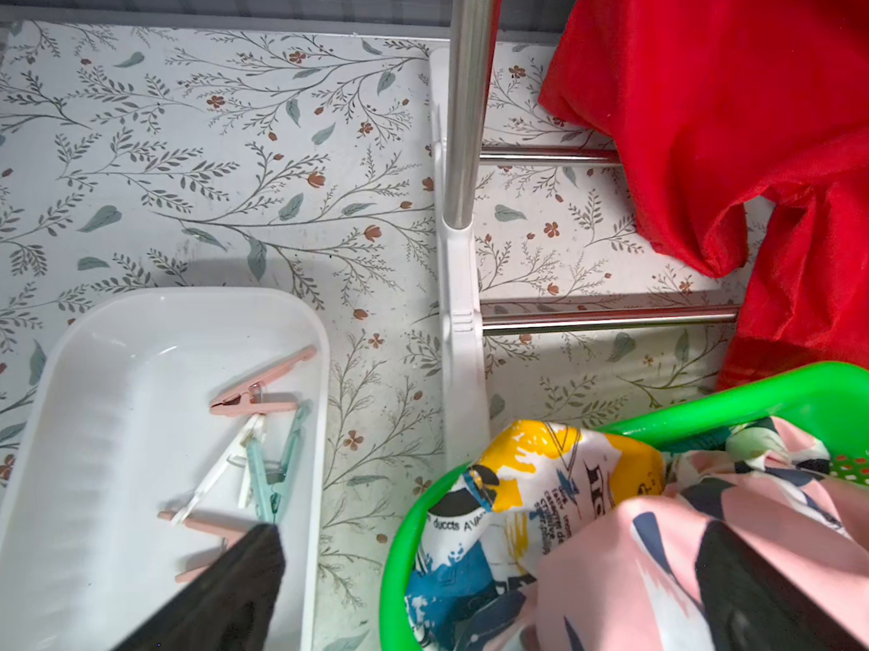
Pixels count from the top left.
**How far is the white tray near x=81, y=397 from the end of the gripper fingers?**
About 311 millimetres from the white tray near x=81, y=397.

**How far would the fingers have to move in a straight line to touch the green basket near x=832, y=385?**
approx 307 millimetres

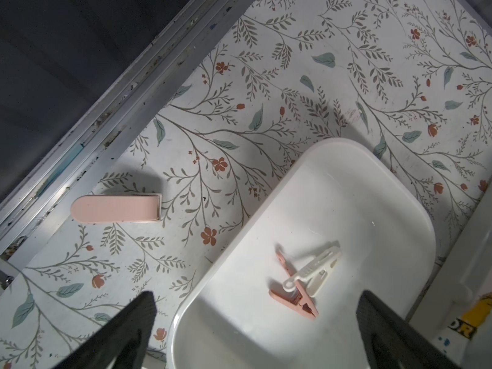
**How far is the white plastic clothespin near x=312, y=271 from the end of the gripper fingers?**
About 143 millimetres from the white plastic clothespin near x=312, y=271.

